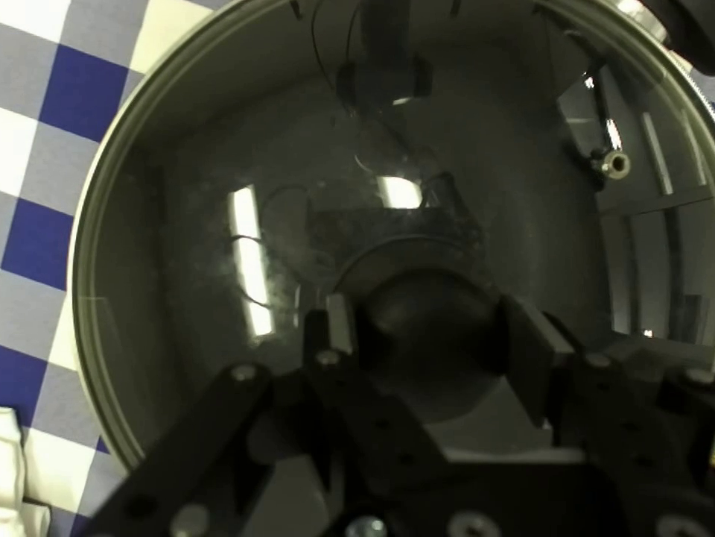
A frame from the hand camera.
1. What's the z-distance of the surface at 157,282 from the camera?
About 229 millimeters from the camera.
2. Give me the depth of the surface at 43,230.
The surface at 43,230 sits about 304 millimeters away.
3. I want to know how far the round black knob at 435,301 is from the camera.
160 millimeters.
